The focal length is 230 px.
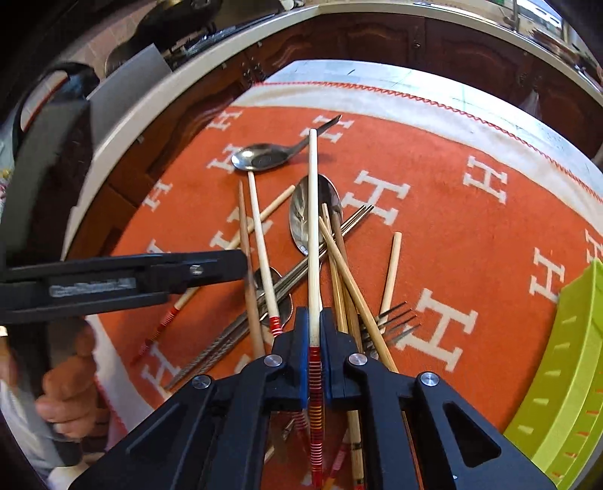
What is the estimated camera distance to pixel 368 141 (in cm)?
20.5

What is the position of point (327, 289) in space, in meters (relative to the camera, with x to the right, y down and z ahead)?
(0.011, 0.022, 0.158)

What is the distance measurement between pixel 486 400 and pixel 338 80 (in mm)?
413

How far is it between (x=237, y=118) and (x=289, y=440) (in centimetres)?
37.7

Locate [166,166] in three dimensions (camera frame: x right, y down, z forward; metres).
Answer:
(-0.278, -0.175, 0.356)

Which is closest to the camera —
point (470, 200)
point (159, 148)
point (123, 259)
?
point (123, 259)

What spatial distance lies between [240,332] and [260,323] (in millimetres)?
17

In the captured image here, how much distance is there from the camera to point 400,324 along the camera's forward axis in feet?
0.452

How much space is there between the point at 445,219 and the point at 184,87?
0.451 m

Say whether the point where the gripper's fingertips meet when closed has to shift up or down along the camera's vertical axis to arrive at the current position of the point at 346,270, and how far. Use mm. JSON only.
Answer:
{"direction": "up", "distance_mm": 28}

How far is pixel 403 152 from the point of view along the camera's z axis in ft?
0.626

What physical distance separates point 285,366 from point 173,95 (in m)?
0.445

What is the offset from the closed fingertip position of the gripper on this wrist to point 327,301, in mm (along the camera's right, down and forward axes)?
(9, -7, 25)

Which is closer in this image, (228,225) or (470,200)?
(470,200)

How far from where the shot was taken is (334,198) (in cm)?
16.5

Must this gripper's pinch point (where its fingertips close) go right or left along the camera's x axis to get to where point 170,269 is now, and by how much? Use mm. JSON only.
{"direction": "left", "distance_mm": 66}

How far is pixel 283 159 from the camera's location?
0.690 feet

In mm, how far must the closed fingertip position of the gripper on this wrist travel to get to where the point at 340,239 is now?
60

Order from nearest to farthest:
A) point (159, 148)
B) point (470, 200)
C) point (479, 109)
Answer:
point (470, 200)
point (479, 109)
point (159, 148)

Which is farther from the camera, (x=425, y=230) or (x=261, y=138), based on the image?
(x=261, y=138)

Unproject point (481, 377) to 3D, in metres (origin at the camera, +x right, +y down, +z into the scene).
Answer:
(0.114, 0.081, 0.108)

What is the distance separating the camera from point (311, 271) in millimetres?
129

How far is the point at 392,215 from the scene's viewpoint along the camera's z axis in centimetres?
16.9

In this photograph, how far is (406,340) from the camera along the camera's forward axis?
0.133 metres

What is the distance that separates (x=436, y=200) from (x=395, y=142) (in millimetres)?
77

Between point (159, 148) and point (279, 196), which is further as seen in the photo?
point (159, 148)

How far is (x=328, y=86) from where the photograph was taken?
26.9 cm
